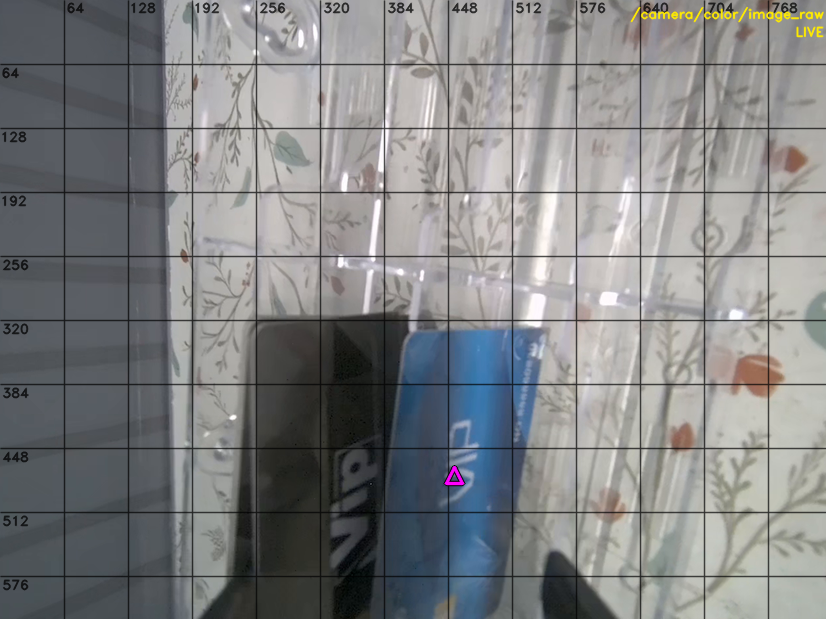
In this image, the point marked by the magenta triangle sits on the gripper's right.
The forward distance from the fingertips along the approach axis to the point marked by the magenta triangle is 20 mm.
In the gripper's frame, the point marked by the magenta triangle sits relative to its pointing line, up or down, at 7 mm up.
